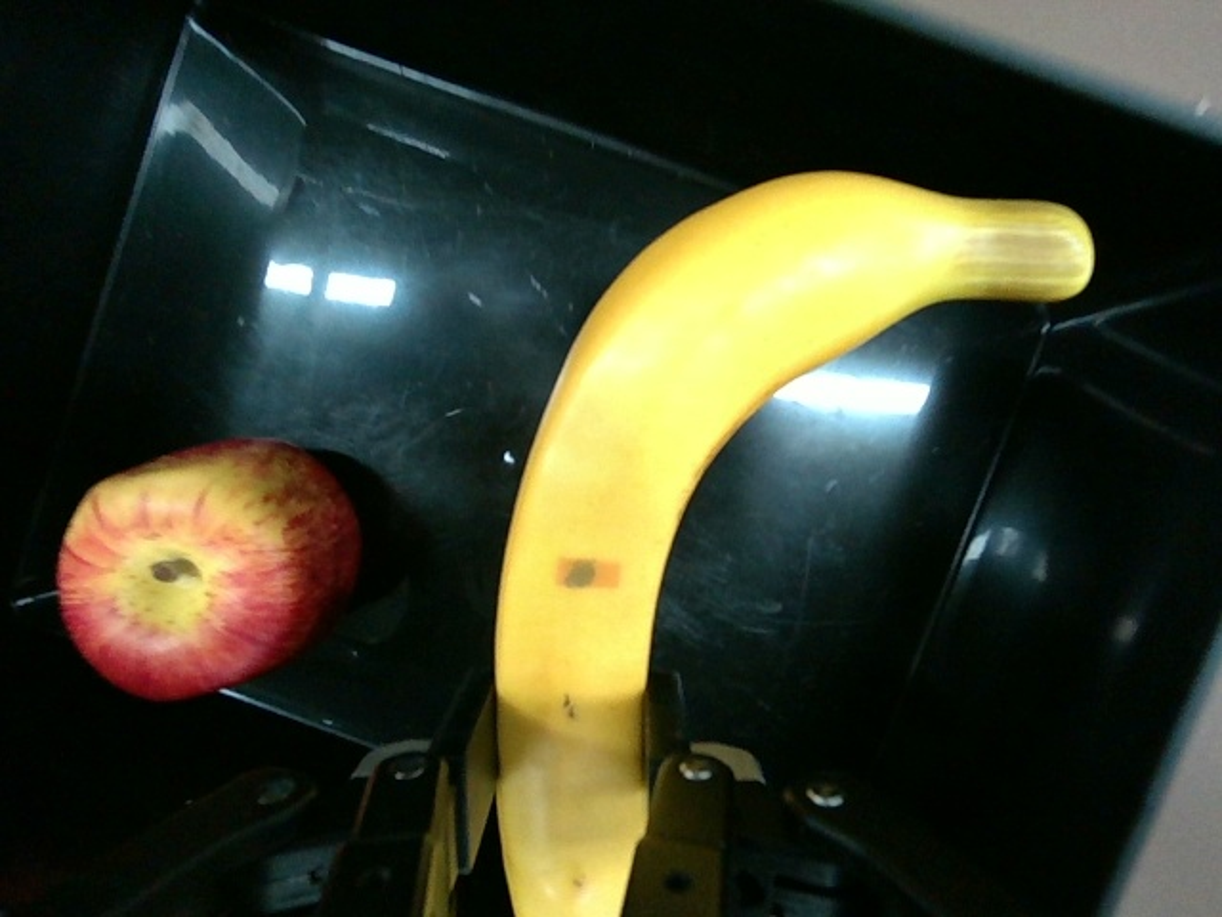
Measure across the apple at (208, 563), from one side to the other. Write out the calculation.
Real size ≈ 6.2 cm
Edges: (172, 453), (247, 678)
Size in pixels = √((247 - 172)² + (678 - 453)²) = 237 px
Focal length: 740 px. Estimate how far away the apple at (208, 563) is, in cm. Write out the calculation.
Distance = focal length · real size / size in pixels = 740 · 6.2 / 237 = 19.4 cm
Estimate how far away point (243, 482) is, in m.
0.19
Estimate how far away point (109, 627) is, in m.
0.18
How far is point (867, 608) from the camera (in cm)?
24.5
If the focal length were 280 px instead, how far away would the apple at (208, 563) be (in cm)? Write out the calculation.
Distance = focal length · real size / size in pixels = 280 · 6.2 / 237 = 7.3 cm
